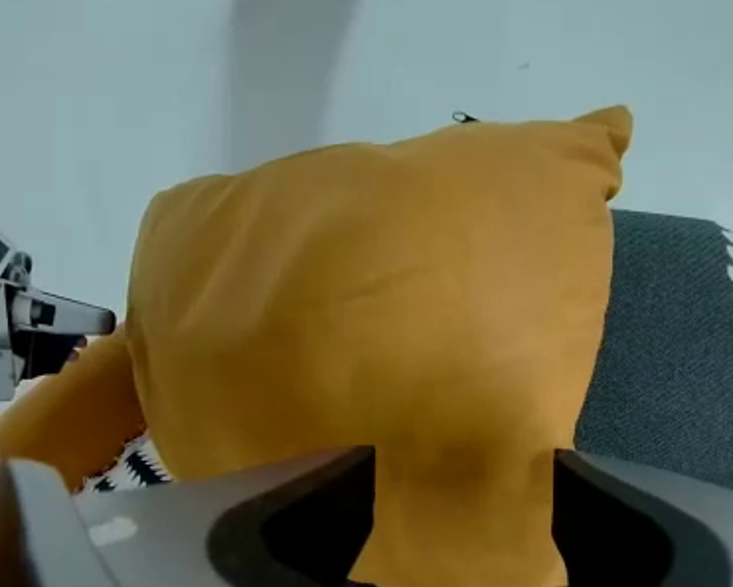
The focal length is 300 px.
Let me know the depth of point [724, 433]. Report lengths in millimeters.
119 mm
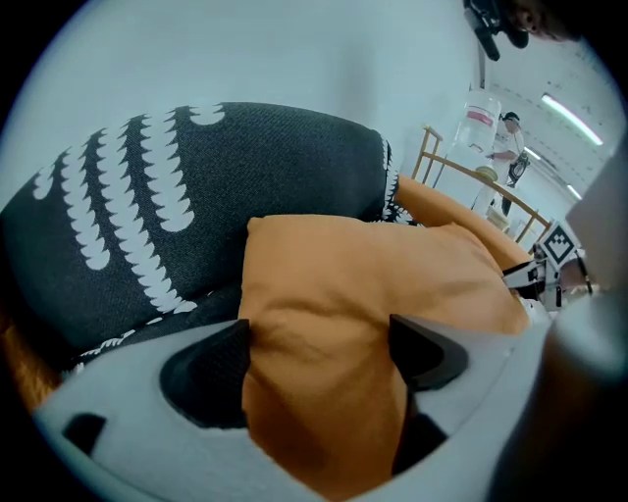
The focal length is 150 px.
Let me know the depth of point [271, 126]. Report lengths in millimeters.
182 mm
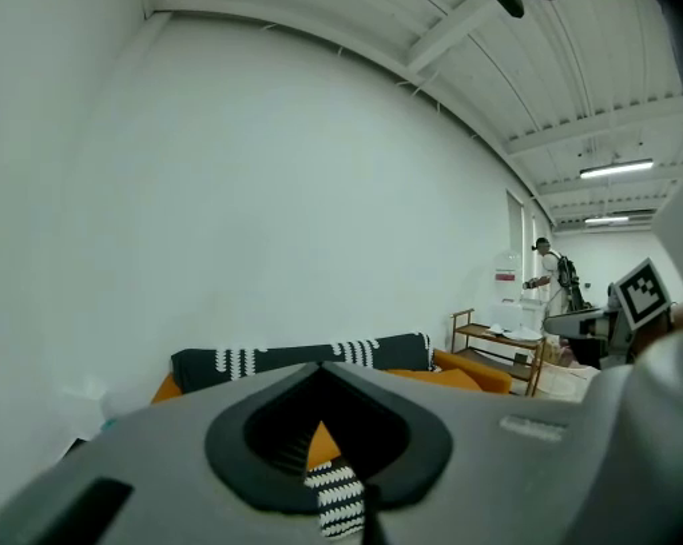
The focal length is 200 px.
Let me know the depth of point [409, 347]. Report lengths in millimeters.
1291 mm
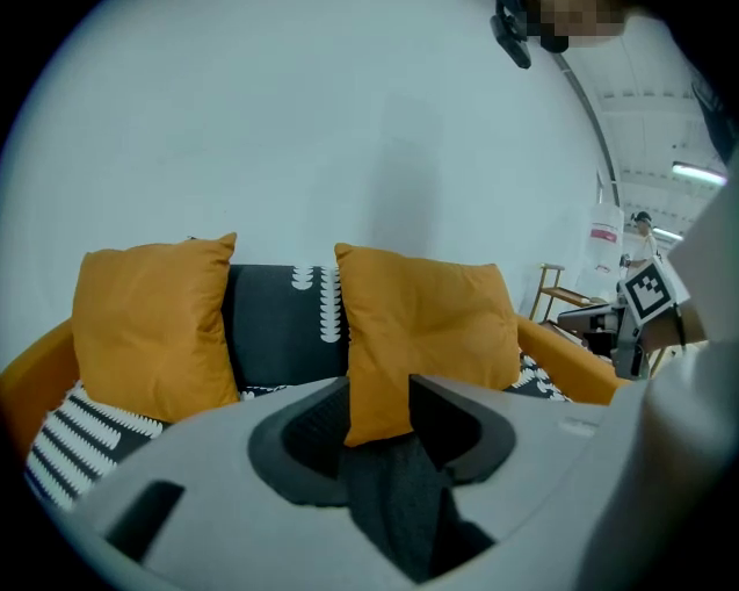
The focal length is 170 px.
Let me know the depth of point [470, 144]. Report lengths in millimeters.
404 mm
